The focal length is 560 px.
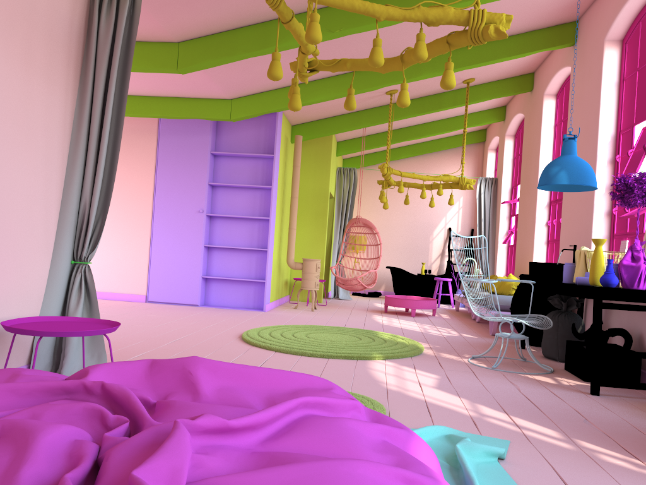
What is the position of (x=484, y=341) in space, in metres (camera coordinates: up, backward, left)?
(-1.12, -6.77, -1.96)

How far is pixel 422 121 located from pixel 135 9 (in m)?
8.04

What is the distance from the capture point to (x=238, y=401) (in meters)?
2.02

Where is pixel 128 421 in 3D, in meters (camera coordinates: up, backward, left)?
(-0.50, -1.61, 0.56)

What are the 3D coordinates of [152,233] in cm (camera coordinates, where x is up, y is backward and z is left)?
(23, -852, 260)

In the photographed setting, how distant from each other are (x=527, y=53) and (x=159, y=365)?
6.77 meters

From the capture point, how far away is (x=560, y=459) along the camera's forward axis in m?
2.75

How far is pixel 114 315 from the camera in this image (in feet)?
22.5

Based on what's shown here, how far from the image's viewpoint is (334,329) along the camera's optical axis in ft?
21.4

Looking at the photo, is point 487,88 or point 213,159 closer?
point 213,159

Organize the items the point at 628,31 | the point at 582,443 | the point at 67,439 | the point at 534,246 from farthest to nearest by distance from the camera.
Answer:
the point at 534,246 → the point at 628,31 → the point at 582,443 → the point at 67,439

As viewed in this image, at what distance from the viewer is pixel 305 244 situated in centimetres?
1049

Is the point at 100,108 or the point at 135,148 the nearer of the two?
the point at 100,108

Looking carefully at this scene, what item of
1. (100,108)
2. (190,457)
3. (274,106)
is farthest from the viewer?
(274,106)

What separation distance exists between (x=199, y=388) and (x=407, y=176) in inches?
281

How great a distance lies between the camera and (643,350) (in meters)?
4.87

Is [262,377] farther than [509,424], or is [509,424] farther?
[509,424]

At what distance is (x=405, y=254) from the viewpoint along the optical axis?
13539 millimetres

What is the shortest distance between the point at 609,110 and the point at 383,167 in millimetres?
3181

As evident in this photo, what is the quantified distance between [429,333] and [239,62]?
13.2 ft

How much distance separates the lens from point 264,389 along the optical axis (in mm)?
2133

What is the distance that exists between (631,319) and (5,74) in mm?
5285

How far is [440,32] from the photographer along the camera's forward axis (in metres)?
6.68
